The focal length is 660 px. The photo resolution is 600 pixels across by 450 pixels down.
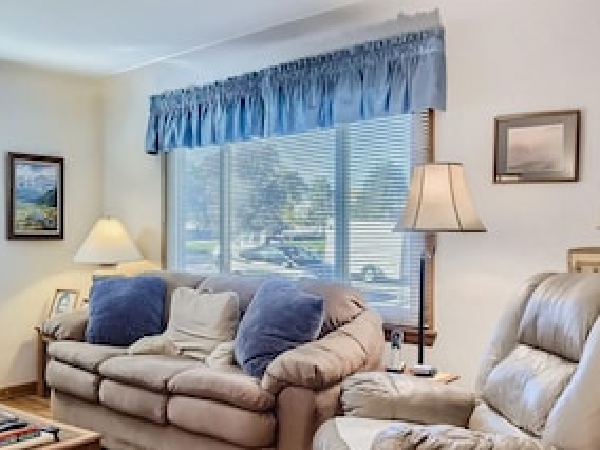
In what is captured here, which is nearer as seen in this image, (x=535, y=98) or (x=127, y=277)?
(x=535, y=98)

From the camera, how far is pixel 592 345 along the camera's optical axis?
1.98 meters

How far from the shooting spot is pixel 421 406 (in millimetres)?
2523

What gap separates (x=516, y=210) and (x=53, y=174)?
317 cm

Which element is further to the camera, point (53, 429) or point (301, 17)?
point (301, 17)

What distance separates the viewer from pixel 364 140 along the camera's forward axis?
3.80 metres

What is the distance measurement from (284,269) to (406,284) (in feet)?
2.68

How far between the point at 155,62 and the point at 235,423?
2.87 metres

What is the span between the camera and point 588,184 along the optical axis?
3038 millimetres

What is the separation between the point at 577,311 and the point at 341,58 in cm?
201

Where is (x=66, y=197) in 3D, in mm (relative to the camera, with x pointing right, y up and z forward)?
(-1792, 210, 4789)

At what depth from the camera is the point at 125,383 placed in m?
3.16

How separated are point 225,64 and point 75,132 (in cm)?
141

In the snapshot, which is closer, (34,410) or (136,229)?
(34,410)

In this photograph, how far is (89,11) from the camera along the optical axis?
347cm

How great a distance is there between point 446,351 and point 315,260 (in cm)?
95

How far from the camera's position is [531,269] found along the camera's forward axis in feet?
10.4

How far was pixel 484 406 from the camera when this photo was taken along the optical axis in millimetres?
2540

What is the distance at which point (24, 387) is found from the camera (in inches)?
176

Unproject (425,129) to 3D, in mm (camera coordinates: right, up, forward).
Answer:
(606, 482, 3504)

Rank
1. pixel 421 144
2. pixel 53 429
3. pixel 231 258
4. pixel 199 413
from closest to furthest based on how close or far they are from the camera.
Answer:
pixel 53 429
pixel 199 413
pixel 421 144
pixel 231 258

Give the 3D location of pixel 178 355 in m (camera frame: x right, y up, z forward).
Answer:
(-0.66, -0.70, 3.43)

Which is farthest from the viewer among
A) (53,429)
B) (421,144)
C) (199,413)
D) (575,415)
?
(421,144)
